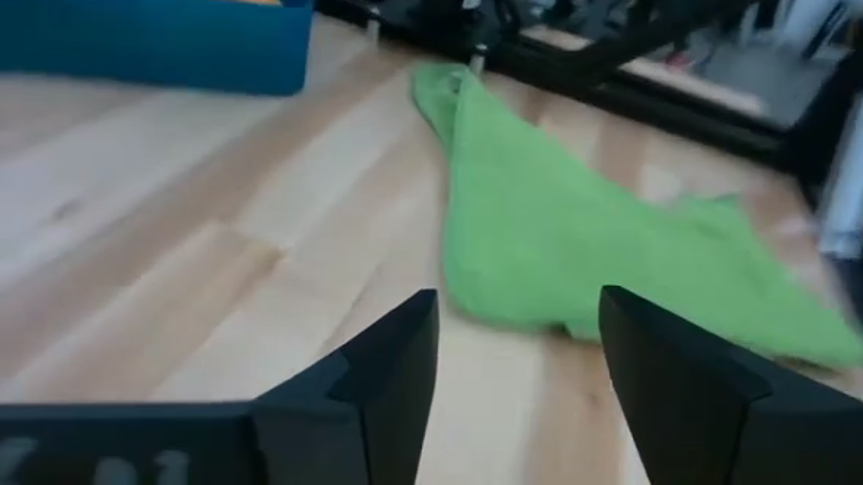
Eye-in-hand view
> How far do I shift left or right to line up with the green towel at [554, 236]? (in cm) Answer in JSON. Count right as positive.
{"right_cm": 3.8}
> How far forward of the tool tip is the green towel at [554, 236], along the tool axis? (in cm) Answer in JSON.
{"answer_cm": 17.1}
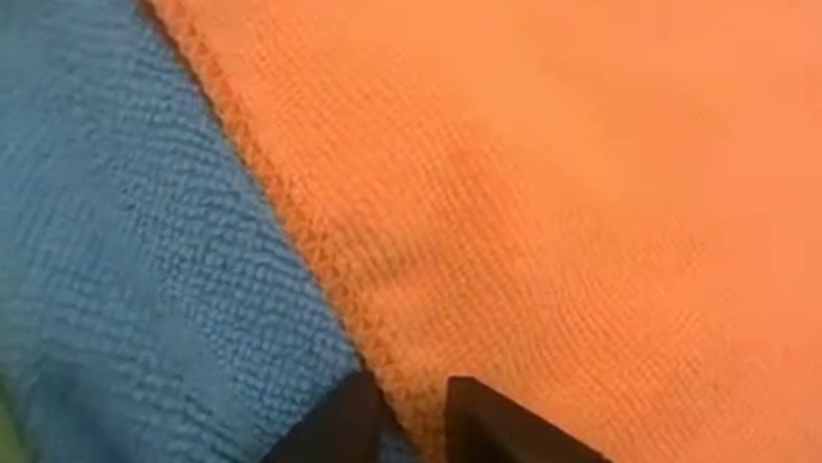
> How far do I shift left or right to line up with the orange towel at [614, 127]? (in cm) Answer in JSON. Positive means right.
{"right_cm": 4.2}
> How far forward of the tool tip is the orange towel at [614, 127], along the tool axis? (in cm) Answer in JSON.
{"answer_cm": 3.6}
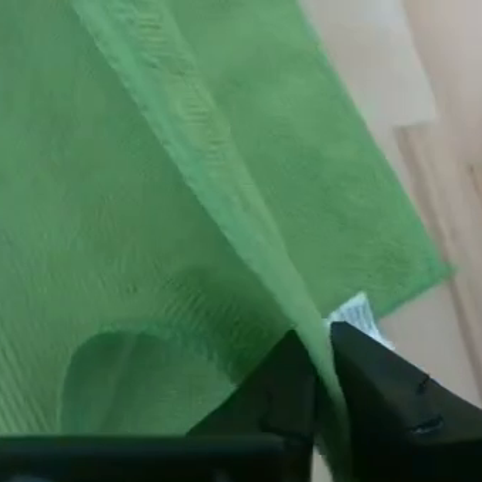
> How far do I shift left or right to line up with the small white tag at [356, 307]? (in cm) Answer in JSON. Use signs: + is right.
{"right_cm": 1.6}
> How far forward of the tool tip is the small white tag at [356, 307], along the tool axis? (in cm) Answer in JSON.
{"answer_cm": 4.4}
